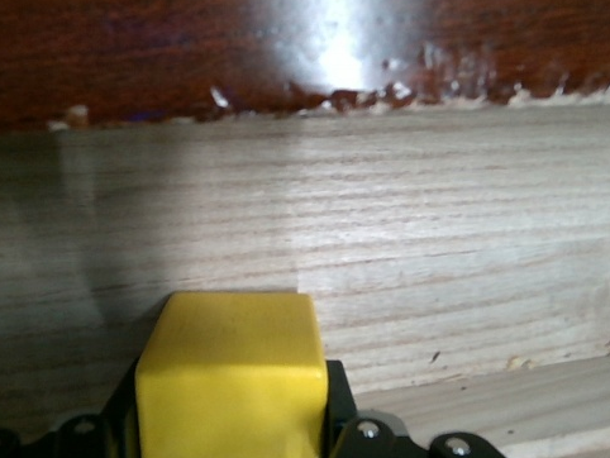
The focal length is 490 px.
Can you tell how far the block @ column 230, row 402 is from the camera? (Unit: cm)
Roughly 12.9 centimeters from the viewpoint.

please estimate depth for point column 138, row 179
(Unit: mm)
Estimated at 156 millimeters.

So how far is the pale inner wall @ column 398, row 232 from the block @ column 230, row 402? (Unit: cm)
I'd say 8.7 centimeters.

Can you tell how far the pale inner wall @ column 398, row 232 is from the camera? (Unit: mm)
Maybe 182 millimeters.

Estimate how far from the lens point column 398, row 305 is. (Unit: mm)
190 millimeters.

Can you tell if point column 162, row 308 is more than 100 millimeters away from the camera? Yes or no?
Yes

